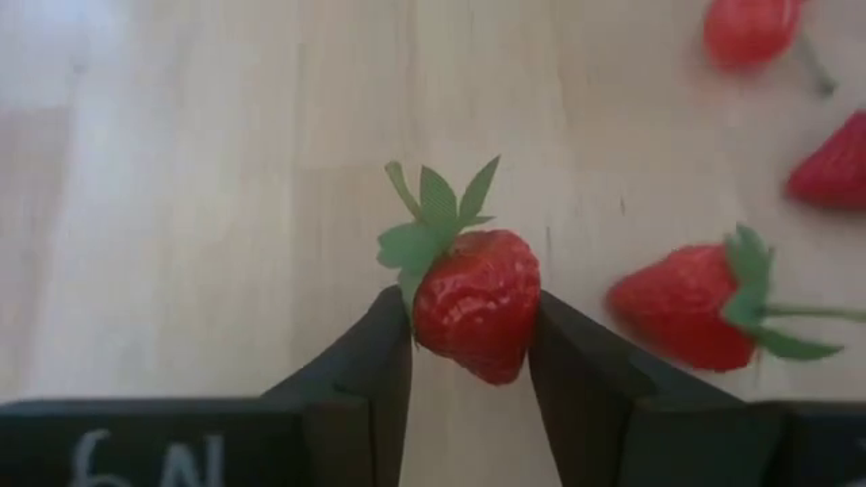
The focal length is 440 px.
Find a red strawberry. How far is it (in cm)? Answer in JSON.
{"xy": [476, 298], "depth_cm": 8.9}
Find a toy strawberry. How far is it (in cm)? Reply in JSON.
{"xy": [690, 303], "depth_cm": 10.8}
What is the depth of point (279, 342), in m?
0.14
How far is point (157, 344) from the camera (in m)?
0.14
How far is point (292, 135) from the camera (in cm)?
15.8
